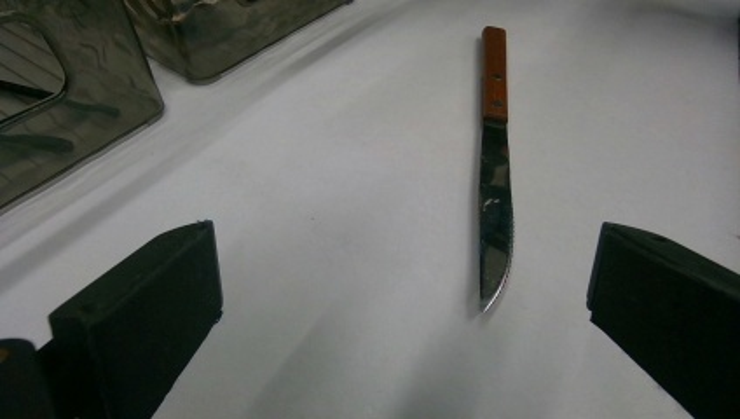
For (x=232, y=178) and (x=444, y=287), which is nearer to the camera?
(x=444, y=287)

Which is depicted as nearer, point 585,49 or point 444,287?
point 444,287

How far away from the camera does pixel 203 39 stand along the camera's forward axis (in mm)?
187

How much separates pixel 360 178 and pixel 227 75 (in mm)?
103

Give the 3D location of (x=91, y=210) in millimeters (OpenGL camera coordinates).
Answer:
(-109, -1, -147)

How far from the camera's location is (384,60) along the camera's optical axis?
233 millimetres

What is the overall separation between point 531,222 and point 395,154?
6.9cm

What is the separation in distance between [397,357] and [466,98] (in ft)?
0.499

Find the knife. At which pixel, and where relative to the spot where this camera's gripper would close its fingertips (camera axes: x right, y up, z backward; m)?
(493, 166), offset (0.047, 0.026, -0.062)

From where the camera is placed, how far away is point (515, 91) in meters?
0.225

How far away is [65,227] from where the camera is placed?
142 millimetres

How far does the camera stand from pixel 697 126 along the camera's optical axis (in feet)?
0.723

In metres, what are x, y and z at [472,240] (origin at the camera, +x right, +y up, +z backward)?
(0.043, -0.013, -0.155)

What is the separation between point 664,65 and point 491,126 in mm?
172

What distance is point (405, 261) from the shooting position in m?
0.146

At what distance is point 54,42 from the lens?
0.132 m

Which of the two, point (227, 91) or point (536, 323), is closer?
point (536, 323)

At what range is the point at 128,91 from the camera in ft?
0.537
